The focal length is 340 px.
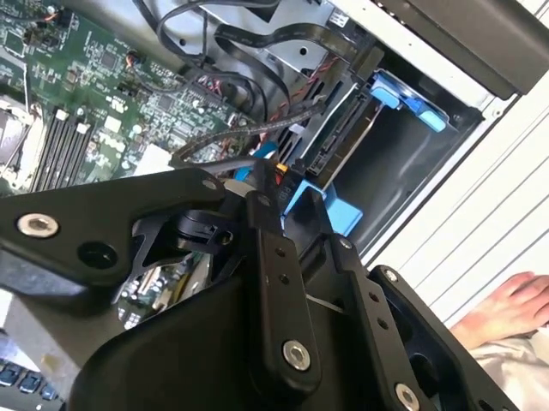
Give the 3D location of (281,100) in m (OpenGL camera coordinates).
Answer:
(0.008, 0.098, -0.322)

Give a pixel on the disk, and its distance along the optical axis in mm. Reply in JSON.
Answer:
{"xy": [345, 139], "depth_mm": 203}

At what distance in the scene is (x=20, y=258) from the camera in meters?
0.061

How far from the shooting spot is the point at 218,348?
0.227 feet

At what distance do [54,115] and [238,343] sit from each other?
335mm

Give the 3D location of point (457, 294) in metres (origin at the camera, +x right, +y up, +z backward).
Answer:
(0.243, -0.120, -0.445)

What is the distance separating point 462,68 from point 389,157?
3.83 inches

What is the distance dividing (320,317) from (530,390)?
84.8cm

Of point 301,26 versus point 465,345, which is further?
point 465,345

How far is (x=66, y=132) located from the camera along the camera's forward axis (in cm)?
32.6

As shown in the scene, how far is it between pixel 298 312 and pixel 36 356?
2.07 inches

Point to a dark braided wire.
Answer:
(217, 137)

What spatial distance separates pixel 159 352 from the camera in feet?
0.205

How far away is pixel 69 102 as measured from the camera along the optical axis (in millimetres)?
317

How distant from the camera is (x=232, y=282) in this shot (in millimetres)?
88

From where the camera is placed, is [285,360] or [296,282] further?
[296,282]

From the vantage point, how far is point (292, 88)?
0.314 meters

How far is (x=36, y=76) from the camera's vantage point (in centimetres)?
30.8

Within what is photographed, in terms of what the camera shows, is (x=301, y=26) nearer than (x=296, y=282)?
No
